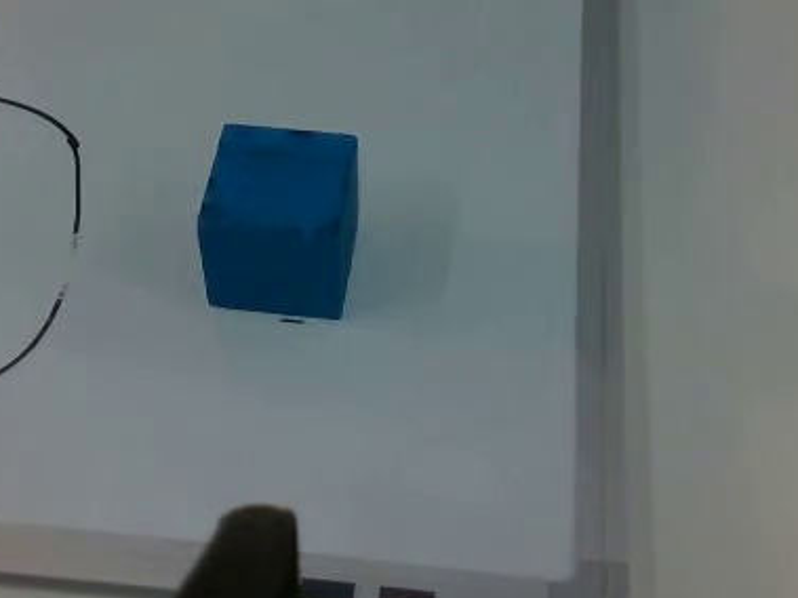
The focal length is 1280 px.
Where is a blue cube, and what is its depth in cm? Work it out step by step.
Pixel: (278, 215)
Endpoints: (269, 312), (286, 130)
Span in pixels = sqrt((286 - 269)**2 + (312 - 130)**2) = 183 px
True span ~ 6.8 cm
Distance = focal length * true span / span in pixels = 1280 * 6.8 / 183 = 47.6 cm
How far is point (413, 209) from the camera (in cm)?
51.5
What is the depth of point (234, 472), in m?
0.440
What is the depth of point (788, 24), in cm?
59.0
